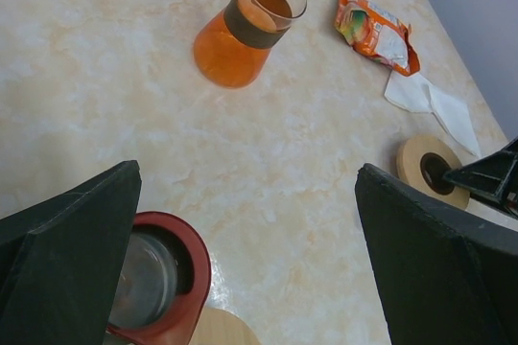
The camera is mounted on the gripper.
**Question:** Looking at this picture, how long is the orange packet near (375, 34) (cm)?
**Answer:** About 15.3 cm.

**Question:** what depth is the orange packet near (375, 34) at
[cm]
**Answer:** About 59.8 cm.

